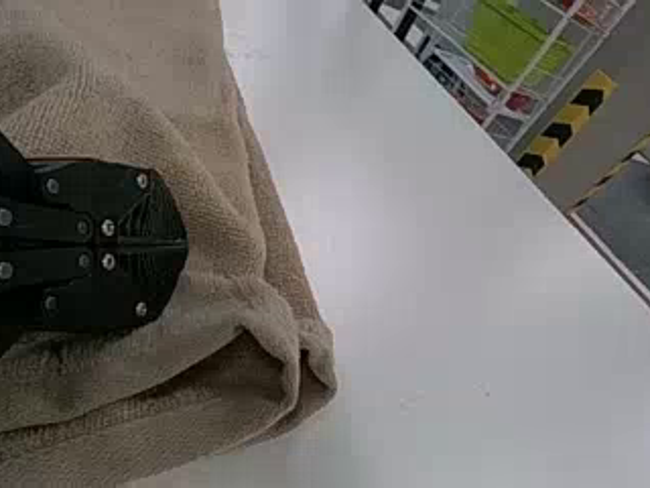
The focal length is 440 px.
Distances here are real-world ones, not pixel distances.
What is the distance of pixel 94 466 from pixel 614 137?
2.764 metres

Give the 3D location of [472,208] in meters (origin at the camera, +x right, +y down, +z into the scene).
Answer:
(0.128, -0.031, 0.383)

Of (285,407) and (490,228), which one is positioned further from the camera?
(490,228)

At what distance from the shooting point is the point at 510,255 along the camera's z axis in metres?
0.354

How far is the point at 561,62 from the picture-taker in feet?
5.280

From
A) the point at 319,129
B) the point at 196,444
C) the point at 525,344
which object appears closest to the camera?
the point at 196,444

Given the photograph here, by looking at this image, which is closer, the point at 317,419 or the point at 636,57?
the point at 317,419

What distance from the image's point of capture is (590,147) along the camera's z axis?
7.574ft

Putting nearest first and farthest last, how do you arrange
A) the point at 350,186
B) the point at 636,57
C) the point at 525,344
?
the point at 525,344, the point at 350,186, the point at 636,57

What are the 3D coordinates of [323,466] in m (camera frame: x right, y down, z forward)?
(0.000, 0.087, 0.172)

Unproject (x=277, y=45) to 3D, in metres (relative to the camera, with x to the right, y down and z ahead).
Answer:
(-0.049, -0.201, 0.446)

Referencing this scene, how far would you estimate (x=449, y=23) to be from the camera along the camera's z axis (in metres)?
2.111

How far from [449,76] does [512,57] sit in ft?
2.906

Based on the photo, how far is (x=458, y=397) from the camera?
0.225 metres

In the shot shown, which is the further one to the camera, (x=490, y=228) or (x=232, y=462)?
(x=490, y=228)

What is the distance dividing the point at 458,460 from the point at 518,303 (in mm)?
146

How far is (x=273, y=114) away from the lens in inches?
13.61

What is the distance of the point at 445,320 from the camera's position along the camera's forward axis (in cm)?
26.4

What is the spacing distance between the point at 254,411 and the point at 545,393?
0.180 meters

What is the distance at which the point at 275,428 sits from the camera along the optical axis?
174 millimetres

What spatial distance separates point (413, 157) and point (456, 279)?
0.146 metres

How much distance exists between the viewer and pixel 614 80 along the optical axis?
197.7 centimetres

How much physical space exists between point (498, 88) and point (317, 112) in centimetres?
205.0
